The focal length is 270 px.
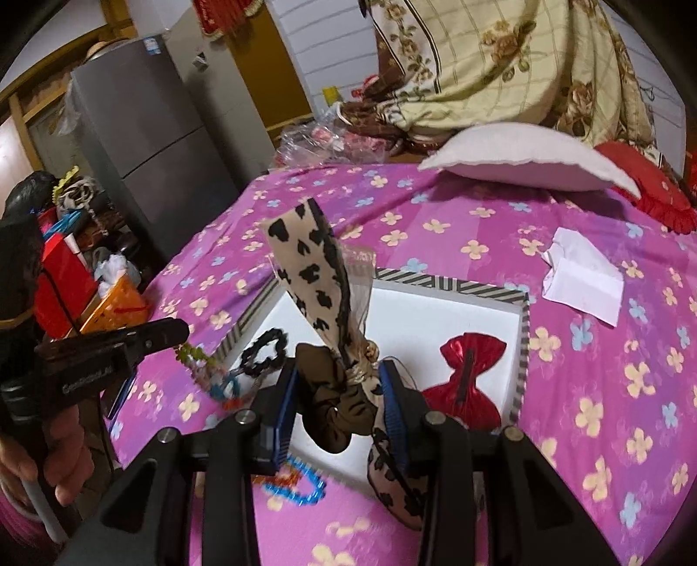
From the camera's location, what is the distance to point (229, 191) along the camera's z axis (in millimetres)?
1367

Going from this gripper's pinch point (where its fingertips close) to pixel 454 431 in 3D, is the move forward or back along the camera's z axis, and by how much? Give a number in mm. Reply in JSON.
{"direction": "back", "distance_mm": 62}

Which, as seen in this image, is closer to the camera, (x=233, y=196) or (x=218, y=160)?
(x=218, y=160)

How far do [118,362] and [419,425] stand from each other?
14.3 centimetres

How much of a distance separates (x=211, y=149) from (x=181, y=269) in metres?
0.970

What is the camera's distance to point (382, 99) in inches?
29.74

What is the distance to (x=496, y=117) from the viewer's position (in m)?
0.505

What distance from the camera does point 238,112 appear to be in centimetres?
123.7

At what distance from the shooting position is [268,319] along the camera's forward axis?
14.63 inches

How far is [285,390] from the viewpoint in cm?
9.5

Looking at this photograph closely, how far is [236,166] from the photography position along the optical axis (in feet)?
5.135

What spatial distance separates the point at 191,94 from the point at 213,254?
152.7 centimetres

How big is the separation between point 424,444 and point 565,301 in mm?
295

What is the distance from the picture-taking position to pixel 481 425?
7.23 inches

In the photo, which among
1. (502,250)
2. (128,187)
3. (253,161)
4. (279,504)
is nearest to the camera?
(279,504)

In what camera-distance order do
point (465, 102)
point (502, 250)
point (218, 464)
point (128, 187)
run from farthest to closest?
1. point (128, 187)
2. point (465, 102)
3. point (502, 250)
4. point (218, 464)

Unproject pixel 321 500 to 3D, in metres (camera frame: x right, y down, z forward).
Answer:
(-0.014, 0.185, 0.191)

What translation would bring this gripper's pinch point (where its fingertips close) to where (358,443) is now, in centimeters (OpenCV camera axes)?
(2.0, 10.0, 9.3)

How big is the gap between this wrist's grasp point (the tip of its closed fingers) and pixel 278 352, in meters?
0.205

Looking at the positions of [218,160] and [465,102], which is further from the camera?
[218,160]

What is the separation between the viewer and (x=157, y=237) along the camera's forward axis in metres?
1.054

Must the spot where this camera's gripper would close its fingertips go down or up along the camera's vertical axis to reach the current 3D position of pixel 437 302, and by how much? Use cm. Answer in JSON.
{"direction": "up", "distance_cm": 3.0}

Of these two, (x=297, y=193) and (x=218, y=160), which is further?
(x=218, y=160)

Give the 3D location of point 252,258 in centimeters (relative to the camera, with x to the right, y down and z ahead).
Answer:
(-16.9, -7.9, 51.4)

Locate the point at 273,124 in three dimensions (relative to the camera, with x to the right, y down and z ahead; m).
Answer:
(-0.338, -0.935, 1.190)

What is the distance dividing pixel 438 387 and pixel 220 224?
0.719 metres

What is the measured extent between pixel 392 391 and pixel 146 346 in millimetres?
153
